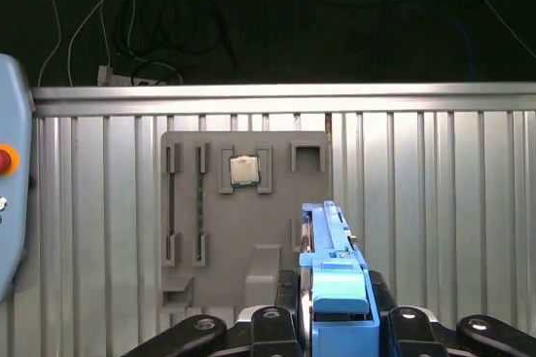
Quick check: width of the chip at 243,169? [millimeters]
35mm

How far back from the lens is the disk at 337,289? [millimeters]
121mm

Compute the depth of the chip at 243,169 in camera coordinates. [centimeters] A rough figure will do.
47cm

